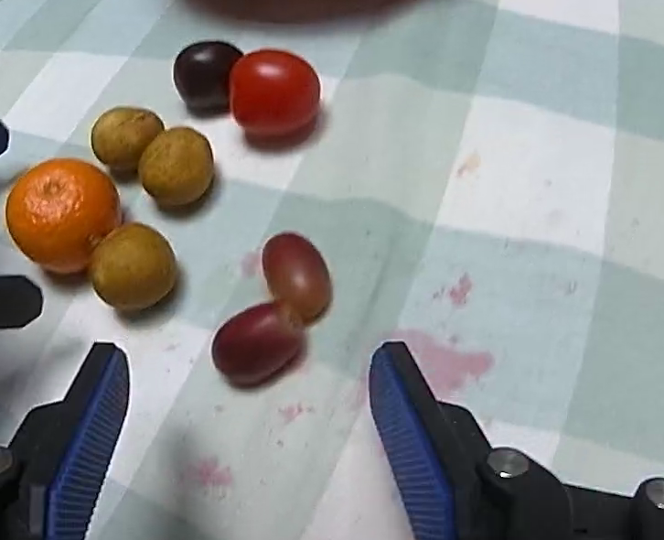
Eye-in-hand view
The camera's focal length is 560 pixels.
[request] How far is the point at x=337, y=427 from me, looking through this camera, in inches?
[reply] Around 5.8 inches.
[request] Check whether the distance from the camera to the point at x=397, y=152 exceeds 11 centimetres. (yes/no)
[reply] Yes.
